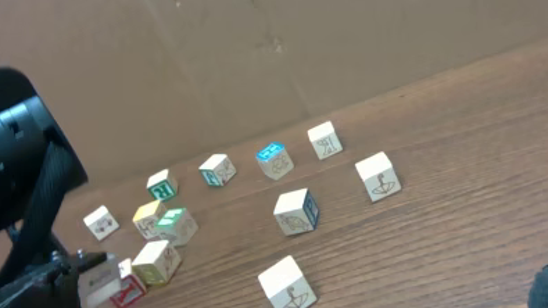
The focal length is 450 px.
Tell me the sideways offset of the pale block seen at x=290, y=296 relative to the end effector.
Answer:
Left: 2.0 centimeters
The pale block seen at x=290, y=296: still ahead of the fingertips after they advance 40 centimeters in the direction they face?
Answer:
No
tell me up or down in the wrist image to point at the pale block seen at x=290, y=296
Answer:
Down
